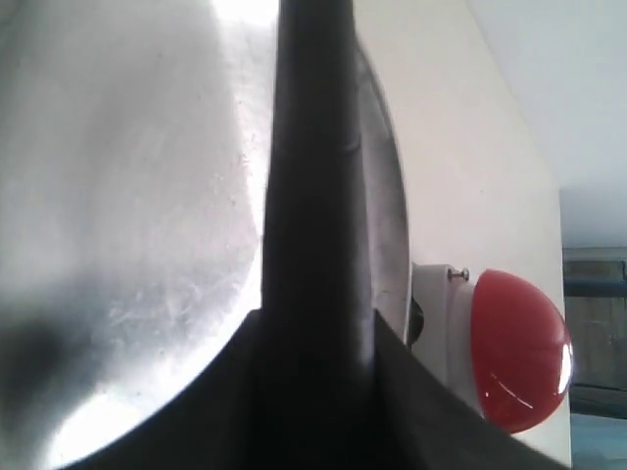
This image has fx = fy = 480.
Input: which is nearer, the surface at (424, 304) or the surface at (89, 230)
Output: The surface at (89, 230)
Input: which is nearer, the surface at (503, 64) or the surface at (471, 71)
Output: The surface at (471, 71)
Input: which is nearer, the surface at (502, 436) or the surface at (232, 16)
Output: The surface at (502, 436)
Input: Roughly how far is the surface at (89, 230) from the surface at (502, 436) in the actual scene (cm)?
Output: About 9.7 centimeters
